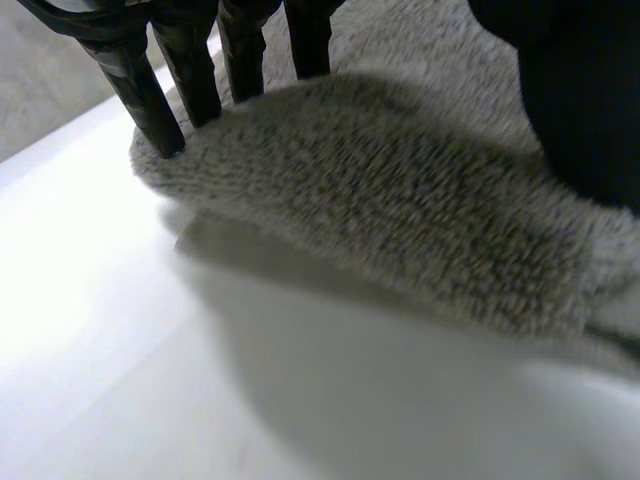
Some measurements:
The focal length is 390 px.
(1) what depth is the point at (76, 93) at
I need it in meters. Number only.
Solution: 0.549
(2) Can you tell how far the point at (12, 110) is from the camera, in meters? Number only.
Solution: 0.511
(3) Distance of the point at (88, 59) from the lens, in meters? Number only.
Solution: 0.545
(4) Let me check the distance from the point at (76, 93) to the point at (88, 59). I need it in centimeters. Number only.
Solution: 5.0
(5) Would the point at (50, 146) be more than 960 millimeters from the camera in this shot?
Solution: No
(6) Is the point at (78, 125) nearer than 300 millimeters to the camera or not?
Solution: No
